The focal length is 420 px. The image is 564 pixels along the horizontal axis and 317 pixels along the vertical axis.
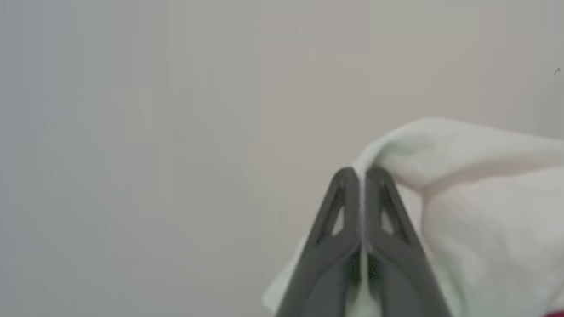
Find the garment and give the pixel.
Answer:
(524, 217)

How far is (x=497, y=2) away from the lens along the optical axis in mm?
363

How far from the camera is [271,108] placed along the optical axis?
0.392 m

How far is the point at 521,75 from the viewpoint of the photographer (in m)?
0.401

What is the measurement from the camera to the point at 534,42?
38.2 cm
